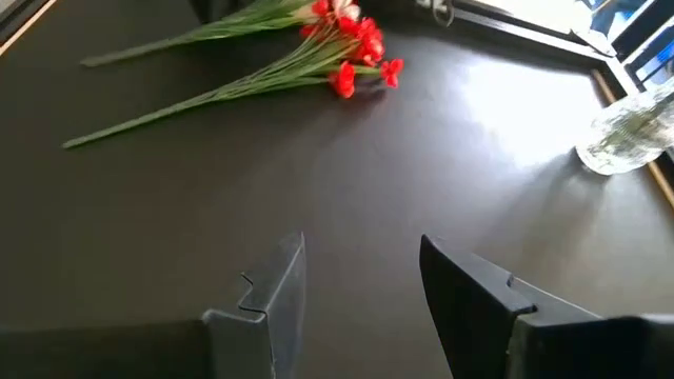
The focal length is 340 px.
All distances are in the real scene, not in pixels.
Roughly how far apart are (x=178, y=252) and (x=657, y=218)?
49.2 cm

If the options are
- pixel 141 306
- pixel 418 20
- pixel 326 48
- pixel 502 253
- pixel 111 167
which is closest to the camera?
pixel 141 306

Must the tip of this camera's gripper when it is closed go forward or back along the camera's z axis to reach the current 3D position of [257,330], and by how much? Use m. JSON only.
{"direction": "back", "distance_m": 0.055}

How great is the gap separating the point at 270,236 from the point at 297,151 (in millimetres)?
86

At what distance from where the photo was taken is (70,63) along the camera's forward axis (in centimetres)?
29.0

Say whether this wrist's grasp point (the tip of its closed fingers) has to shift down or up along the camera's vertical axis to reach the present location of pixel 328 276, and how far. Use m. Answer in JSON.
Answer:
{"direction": "down", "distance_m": 0.044}

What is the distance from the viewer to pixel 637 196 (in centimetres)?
39.8

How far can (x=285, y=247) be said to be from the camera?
0.089m

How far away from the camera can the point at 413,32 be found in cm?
47.1

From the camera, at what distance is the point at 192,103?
0.298 metres

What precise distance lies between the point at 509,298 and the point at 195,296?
201mm

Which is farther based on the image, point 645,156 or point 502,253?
point 645,156

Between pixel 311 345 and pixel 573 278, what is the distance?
0.798 ft

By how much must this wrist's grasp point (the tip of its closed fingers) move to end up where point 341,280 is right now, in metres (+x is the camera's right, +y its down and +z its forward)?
(-0.012, 0.047, 0.138)

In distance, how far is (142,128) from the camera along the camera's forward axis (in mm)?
273

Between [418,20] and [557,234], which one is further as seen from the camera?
[418,20]

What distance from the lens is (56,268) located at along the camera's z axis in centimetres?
20.4

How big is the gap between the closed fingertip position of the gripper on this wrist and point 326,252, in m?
0.151

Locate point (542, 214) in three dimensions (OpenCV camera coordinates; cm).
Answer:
(19.8, 2.4, 34.0)

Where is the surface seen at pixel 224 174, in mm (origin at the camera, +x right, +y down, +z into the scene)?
(-94, -12, 270)

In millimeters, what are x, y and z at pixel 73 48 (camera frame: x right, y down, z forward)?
(-239, -124, 300)

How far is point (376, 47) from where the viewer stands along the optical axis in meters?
0.363

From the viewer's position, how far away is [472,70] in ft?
1.495

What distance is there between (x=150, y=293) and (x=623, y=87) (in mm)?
656

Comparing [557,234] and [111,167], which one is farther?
[557,234]

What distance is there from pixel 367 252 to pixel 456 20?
1.337ft

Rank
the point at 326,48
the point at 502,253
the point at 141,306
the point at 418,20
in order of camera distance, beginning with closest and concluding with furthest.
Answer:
1. the point at 141,306
2. the point at 502,253
3. the point at 326,48
4. the point at 418,20
